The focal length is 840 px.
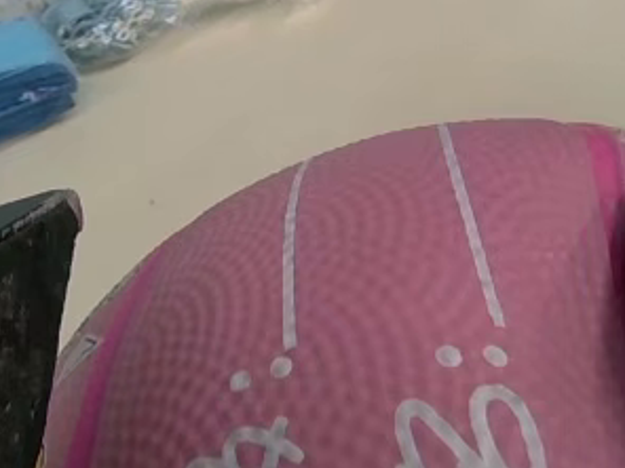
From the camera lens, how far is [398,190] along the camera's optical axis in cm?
10.3

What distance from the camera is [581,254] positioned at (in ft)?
0.311

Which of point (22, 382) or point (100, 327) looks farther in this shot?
point (100, 327)

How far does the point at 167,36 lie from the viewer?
1.832 ft

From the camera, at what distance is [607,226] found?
99 millimetres

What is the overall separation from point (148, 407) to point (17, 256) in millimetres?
21

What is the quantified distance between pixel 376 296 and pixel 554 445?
0.022 meters

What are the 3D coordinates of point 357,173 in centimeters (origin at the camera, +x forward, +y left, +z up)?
(10.9, -0.6, 0.8)

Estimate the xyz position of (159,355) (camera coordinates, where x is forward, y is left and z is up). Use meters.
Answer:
(0.096, 0.017, -0.013)

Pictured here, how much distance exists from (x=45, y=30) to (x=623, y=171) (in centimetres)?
50.1

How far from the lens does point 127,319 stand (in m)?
0.109

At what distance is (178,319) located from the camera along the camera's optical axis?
100 millimetres

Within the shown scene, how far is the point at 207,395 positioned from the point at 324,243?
22 millimetres

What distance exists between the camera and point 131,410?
0.303ft

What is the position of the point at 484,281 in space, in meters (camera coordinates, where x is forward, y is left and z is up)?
(0.089, -0.018, -0.005)

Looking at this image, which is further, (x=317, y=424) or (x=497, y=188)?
(x=497, y=188)

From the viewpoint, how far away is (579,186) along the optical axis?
0.339ft

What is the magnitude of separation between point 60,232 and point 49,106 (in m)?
0.418

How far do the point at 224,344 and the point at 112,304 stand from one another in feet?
0.108

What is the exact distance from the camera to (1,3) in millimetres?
563
